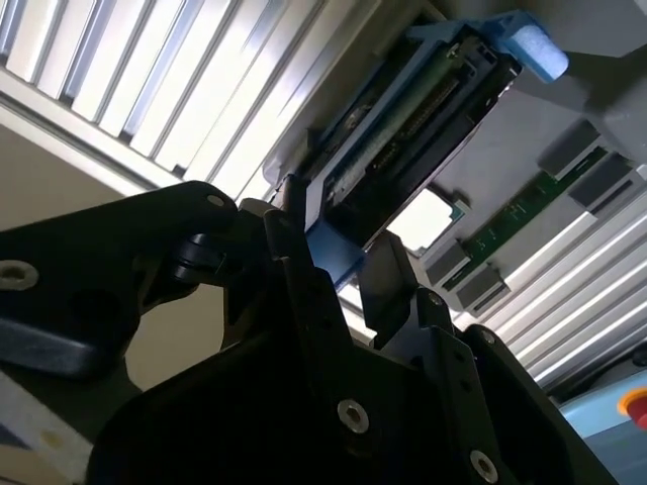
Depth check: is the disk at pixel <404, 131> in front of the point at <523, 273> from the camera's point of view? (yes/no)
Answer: yes
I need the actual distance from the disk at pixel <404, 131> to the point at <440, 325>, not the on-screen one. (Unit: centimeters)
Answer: 5.6
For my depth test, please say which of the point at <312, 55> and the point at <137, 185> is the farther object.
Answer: point at <137, 185>
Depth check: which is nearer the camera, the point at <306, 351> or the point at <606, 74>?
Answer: point at <306, 351>
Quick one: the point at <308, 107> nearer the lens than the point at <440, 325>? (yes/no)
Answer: no
